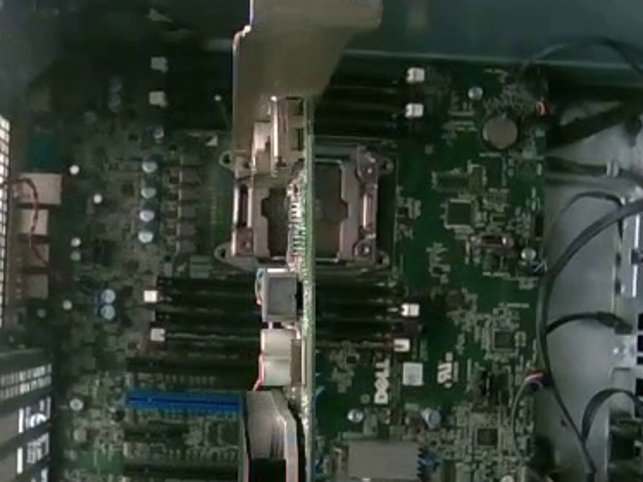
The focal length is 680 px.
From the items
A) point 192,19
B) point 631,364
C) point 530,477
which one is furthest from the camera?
point 631,364

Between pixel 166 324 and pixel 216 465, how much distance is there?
89 mm

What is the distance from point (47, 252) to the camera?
37.3cm

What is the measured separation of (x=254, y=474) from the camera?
129 mm

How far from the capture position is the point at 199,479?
382 mm

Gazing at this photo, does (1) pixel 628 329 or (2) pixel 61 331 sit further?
(1) pixel 628 329

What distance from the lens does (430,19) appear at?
373 mm

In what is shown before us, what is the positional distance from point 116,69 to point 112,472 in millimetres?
239

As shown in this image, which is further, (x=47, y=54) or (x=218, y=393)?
(x=218, y=393)

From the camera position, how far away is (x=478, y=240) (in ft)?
1.347

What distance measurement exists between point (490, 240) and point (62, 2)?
0.867ft

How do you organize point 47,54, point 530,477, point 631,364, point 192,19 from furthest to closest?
1. point 631,364
2. point 530,477
3. point 192,19
4. point 47,54

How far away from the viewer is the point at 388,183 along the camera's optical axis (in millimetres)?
415

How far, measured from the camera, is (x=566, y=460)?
0.413m

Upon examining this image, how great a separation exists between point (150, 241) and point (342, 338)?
0.125 meters

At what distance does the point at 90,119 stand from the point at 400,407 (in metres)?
0.251

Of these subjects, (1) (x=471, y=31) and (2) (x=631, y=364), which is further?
(2) (x=631, y=364)

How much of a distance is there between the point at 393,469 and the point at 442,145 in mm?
193

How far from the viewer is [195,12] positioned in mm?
367

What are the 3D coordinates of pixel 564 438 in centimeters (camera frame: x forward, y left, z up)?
(41.7, -14.6, -12.0)

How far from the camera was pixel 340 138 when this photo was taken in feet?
1.354

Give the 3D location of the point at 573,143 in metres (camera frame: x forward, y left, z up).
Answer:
(0.445, -0.154, 0.059)

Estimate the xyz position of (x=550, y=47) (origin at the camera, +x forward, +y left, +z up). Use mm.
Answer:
(404, -125, 106)
